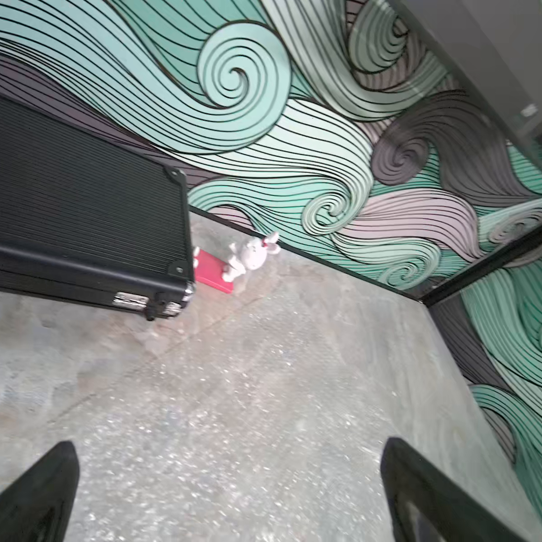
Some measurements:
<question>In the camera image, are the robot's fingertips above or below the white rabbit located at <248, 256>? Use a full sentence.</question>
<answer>In the camera image, the robot's fingertips are below the white rabbit located at <248, 256>.</answer>
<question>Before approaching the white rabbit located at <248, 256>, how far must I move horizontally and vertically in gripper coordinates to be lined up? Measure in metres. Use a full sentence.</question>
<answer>The in-plane displacement from the gripper axis to the white rabbit located at <248, 256> amounts to 0.025 metres to the right and 0.072 metres down.</answer>
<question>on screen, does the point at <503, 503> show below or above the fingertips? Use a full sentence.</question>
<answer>The point at <503, 503> appears below the fingertips in the photo.</answer>
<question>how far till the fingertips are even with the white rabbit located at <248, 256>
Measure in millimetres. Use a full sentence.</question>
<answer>Along the gripper's pointing direction, the white rabbit located at <248, 256> lies ahead of the fingertips by 305 millimetres.</answer>
